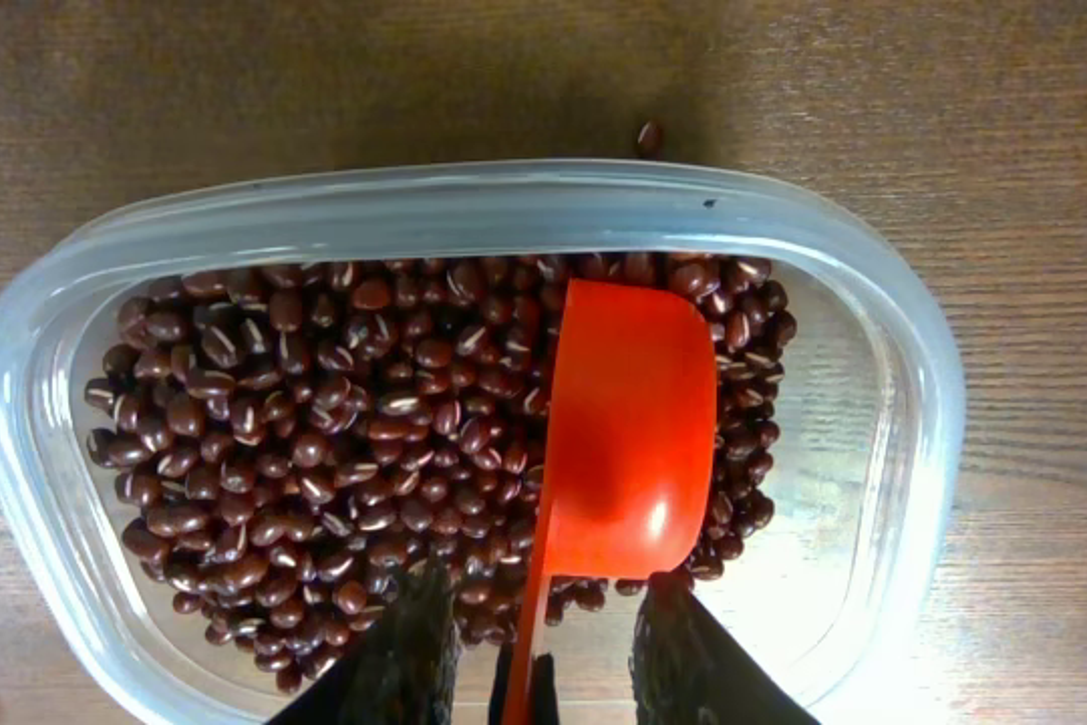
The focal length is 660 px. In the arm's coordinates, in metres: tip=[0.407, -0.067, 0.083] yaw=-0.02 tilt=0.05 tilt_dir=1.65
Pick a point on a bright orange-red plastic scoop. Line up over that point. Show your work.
Bright orange-red plastic scoop: pixel (633, 385)
Where the gripper would land: (554, 522)
Gap right in the image ≈ 0.014 m
Gap up in the image ≈ 0.022 m
Image right, in the arm's axes = (cos(yaw), sin(yaw)) = (cos(-0.02), sin(-0.02)) = (1.000, -0.020)
Image up, in the arm's axes = (-sin(yaw), cos(yaw)) = (0.020, 1.000)
Move = gap right × image right + gap up × image up = 0.014 × (1.000, -0.020) + 0.022 × (0.020, 1.000) = (0.014, 0.022) m
New position = tip + move = (0.407, -0.067) + (0.014, 0.022) = (0.421, -0.045) m
Length of the move = √(0.014² + 0.022²) = 0.026 m
Already lined up (within 0.02 m)? 0.026 ≥ 0.02, so no
